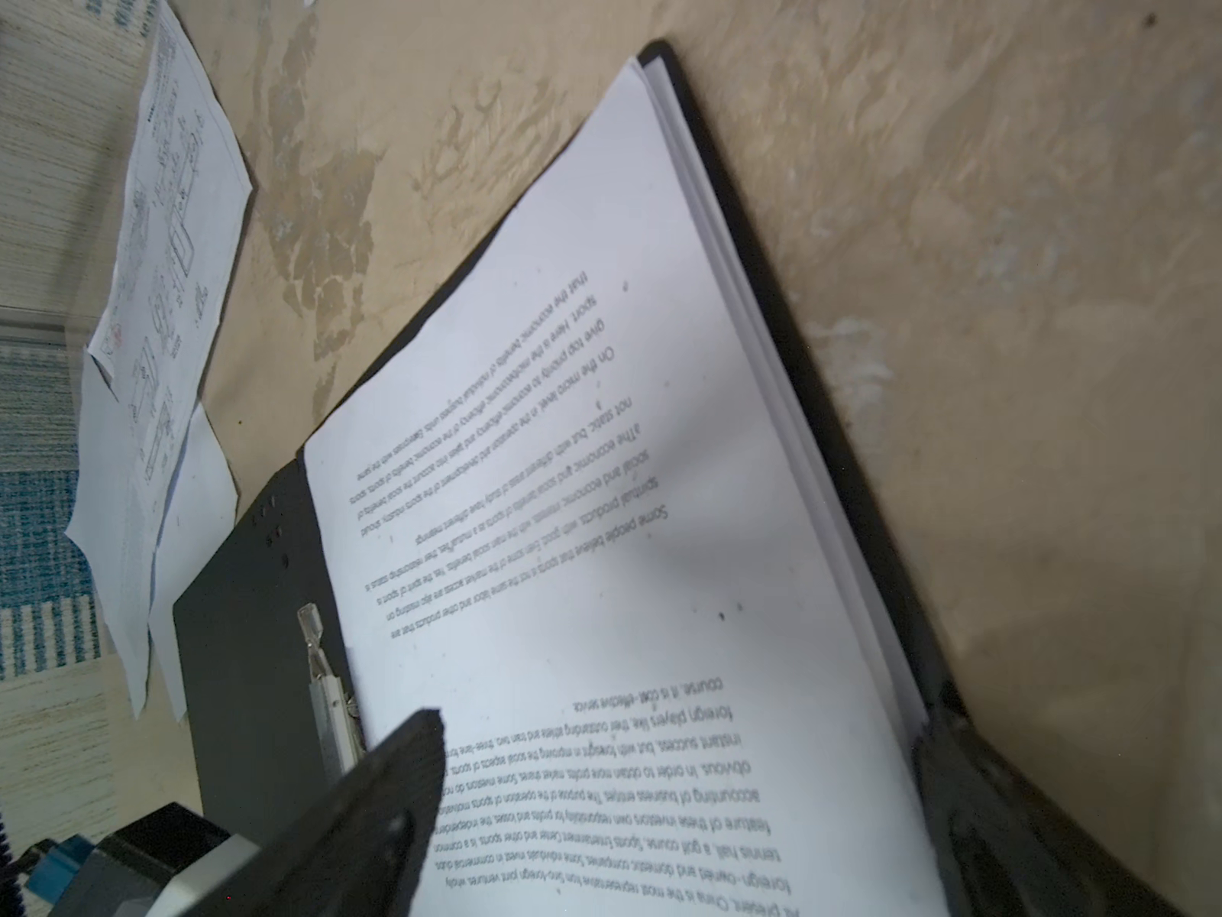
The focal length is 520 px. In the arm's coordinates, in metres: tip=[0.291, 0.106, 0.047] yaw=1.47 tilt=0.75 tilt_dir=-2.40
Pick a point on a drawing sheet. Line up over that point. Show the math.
Drawing sheet: pixel (189, 186)
Where the gripper would land: (755, 683)
Error right in the picture ≈ -0.389 m
Error up in the picture ≈ 0.213 m
Picture right, in the arm's axes = (cos(yaw), sin(yaw)) = (cos(1.47), sin(1.47)) = (0.101, 0.995)
Picture up, in the arm's axes = (-sin(yaw), cos(yaw)) = (-0.995, 0.101)
Move = error right * picture right + error up * picture up = -0.389 * (0.101, 0.995) + 0.213 * (-0.995, 0.101) = (-0.251, -0.366) m
Goal = tip + move = (0.291, 0.106) + (-0.251, -0.366) = (0.040, -0.260) m
Length of the move = sqrt((-0.251)^2 + (-0.366)^2) = 0.444 m
Already lined up (within 0.02 m)? 0.444 >= 0.02, so no
